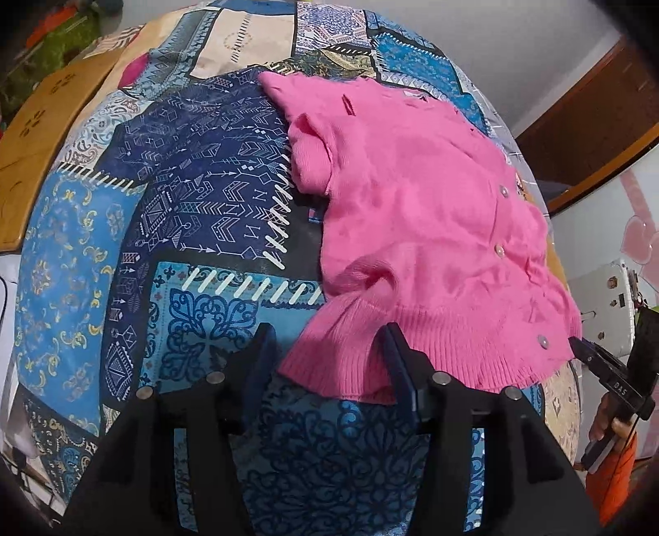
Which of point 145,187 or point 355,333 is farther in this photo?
point 145,187

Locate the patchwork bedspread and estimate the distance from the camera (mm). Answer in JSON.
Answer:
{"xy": [198, 231], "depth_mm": 135}

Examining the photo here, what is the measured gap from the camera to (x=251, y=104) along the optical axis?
190mm

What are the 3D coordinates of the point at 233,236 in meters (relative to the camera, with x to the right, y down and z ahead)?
(-0.055, -0.017, 0.138)

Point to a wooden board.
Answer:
(37, 136)

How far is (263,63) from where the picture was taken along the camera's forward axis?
1.064 ft

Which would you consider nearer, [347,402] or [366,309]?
[347,402]

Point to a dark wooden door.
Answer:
(593, 124)

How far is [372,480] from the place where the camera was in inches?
3.25

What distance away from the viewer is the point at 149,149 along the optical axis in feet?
0.575

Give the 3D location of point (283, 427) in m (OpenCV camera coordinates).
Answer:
(-0.021, 0.071, 0.095)

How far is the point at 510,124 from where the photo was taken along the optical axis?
1.606 meters

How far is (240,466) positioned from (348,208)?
0.508ft

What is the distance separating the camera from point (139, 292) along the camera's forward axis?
118 millimetres

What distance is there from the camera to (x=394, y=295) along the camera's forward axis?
0.128 m

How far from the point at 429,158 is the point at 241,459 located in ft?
0.739

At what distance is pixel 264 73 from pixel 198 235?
17.9cm

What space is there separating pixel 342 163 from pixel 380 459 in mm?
162

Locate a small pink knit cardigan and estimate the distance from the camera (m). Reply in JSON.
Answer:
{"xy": [416, 231], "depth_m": 0.158}

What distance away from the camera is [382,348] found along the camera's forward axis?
10.8cm

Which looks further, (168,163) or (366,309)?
(168,163)
